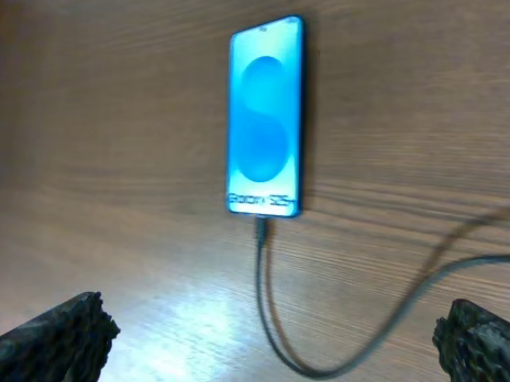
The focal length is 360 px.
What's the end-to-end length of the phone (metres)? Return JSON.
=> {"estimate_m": 0.156}
